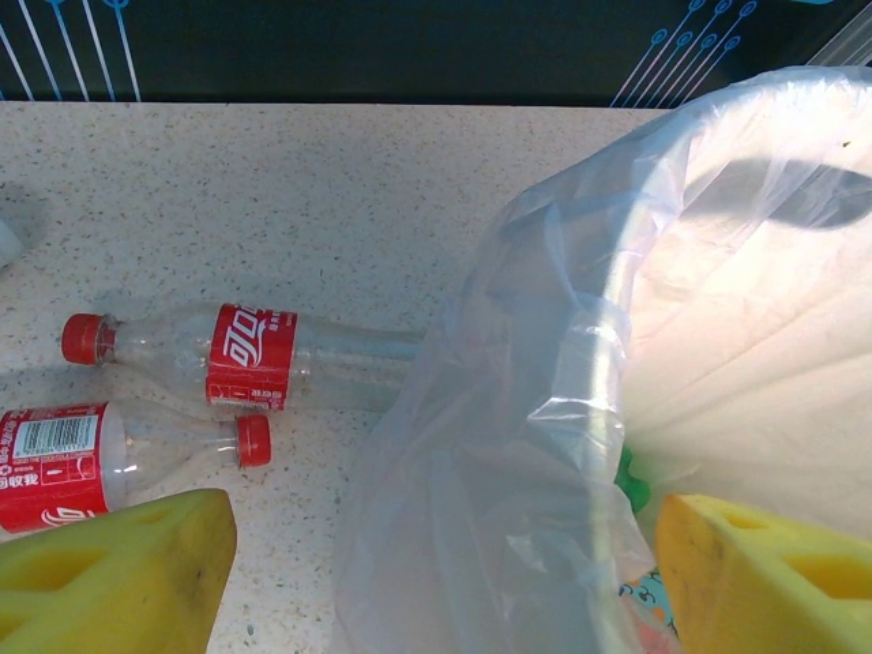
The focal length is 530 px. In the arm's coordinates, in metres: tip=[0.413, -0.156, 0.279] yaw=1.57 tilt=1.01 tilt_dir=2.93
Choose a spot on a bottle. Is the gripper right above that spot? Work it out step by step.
Bottle: pixel (213, 353)
Going straight down, the gripper lands at: (306, 585)
Gap right in the image ≈ -0.072 m
Gap up in the image ≈ 0.115 m
Image right, in the arm's axes = (cos(yaw), sin(yaw)) = (cos(1.57), sin(1.57)) = (0.001, 1.000)
Image up, in the arm's axes = (-sin(yaw), cos(yaw)) = (-1.000, 0.001)
Move = gap right · image right + gap up · image up = -0.072 · (0.001, 1.000) + 0.115 · (-1.000, 0.001) = (-0.115, -0.072) m
Target = tip + move = (0.413, -0.156) + (-0.115, -0.072) = (0.298, -0.228) m
Distance to move = √((-0.115)² + (-0.072)²) = 0.136 m
Lined up (within 0.02 m)? 0.136 ≥ 0.02, so no
